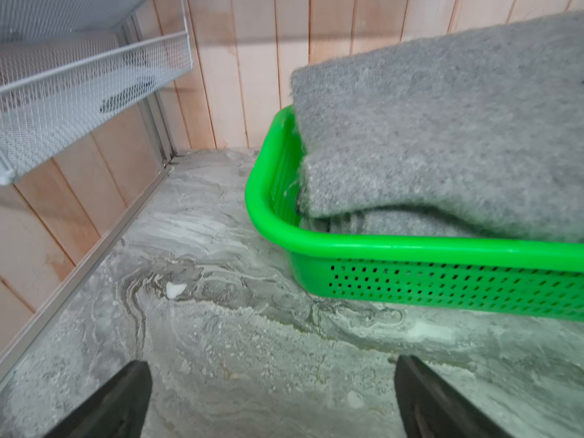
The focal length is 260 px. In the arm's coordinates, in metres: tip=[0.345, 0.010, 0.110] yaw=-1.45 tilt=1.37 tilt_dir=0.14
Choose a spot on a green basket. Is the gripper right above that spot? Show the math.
Green basket: pixel (563, 280)
Going straight down, the gripper lands: below the image
Error right in the image ≈ 0.174 m
Error up in the image ≈ 0.059 m
Image right, in the arm's axes = (cos(yaw), sin(yaw)) = (cos(-1.45), sin(-1.45)) = (0.121, -0.993)
Image up, in the arm's axes = (-sin(yaw), cos(yaw)) = (0.993, 0.121)
Move = error right * image right + error up * image up = 0.174 * (0.121, -0.993) + 0.059 * (0.993, 0.121) = (0.080, -0.166) m
Target = tip + move = (0.345, 0.010) + (0.080, -0.166) = (0.425, -0.156) m
Length of the move = sqrt(0.080^2 + (-0.166)^2) = 0.184 m
Lined up (within 0.02 m)? 0.184 >= 0.02, so no
